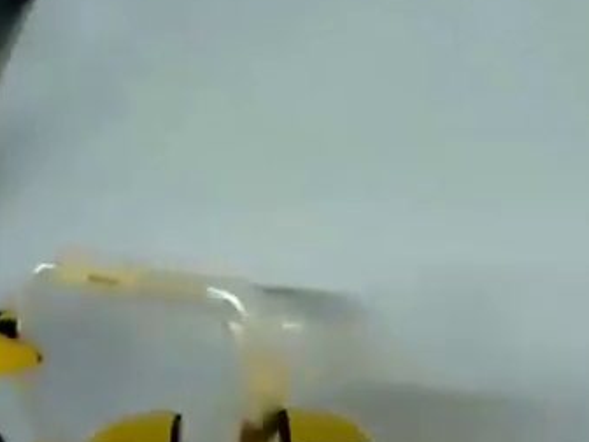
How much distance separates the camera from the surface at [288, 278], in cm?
19.5 centimetres.
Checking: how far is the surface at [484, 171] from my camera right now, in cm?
16.3 centimetres.
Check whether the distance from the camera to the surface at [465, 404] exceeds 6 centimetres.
Yep.
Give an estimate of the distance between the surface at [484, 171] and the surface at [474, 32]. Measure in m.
0.085 metres.
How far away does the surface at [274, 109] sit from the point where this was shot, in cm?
22.3 centimetres.
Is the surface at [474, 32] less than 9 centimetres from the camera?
Nope.
